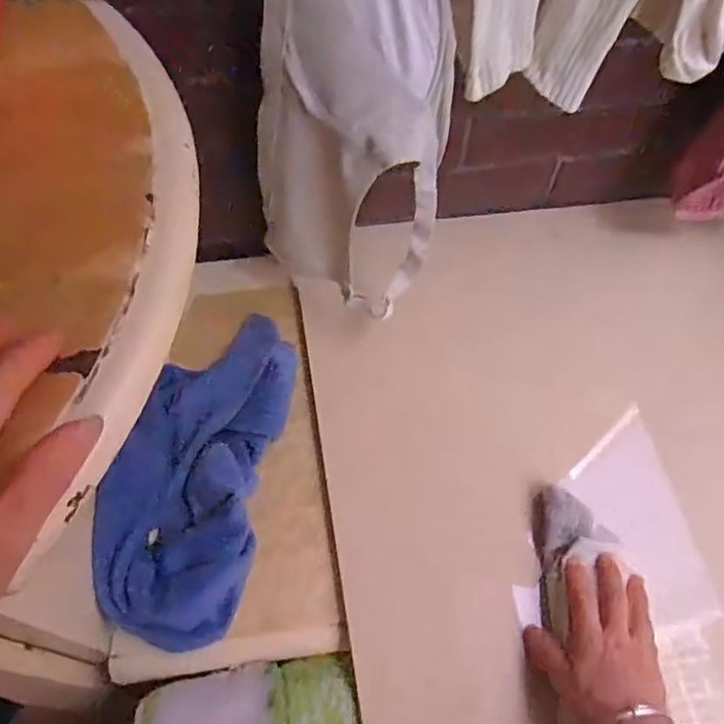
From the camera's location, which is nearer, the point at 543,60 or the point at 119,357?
the point at 119,357

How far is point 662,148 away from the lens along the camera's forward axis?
2.150 feet

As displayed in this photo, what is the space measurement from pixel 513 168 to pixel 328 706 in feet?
1.917

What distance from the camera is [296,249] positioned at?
61.8 centimetres

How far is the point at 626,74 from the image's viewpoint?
0.640 m

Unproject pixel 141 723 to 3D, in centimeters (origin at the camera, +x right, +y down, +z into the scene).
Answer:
(-16.7, 27.3, 43.4)

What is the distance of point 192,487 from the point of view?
0.528 m

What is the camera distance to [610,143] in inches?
26.91

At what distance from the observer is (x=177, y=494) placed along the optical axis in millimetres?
524

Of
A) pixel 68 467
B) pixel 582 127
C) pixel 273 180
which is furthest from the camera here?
pixel 582 127

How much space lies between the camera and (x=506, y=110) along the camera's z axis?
0.670m

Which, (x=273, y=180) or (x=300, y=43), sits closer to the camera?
(x=300, y=43)

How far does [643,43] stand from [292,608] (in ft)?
2.049

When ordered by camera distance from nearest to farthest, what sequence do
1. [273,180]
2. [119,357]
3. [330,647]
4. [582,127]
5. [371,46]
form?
[119,357] → [371,46] → [330,647] → [273,180] → [582,127]

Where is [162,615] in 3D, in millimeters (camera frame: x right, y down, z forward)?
(-164, 209, 479)

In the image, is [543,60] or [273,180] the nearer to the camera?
[543,60]

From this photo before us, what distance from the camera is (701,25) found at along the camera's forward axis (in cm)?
50.4

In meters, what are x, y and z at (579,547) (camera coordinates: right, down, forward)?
(0.180, 0.155, 0.501)

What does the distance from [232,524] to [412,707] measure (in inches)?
11.91

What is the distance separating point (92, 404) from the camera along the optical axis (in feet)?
0.863

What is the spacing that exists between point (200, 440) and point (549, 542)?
32.2 centimetres

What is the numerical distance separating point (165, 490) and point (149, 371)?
0.270 meters

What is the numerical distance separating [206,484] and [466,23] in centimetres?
42.0
